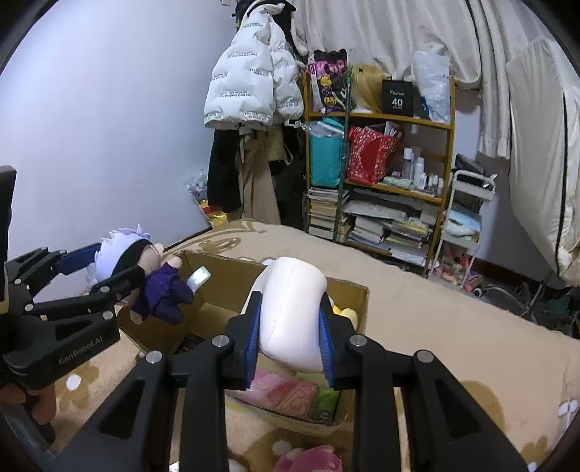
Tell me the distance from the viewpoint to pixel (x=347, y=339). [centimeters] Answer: approx. 7.6 cm
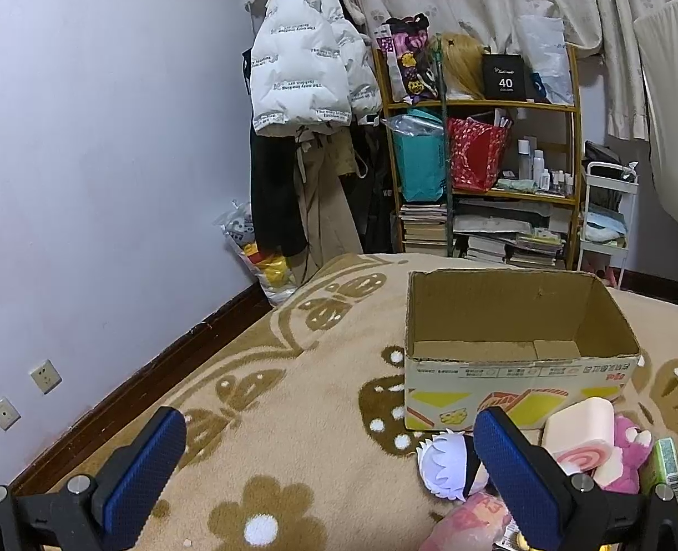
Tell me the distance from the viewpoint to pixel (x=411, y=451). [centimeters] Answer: approx. 30.9 cm
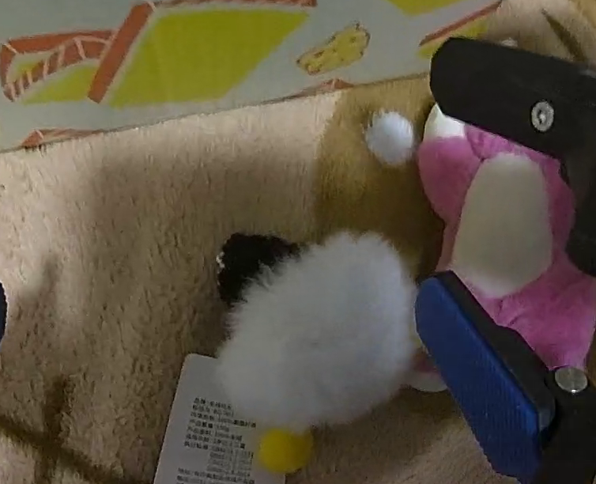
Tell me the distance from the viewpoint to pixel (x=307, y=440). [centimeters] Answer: approx. 14.0 cm
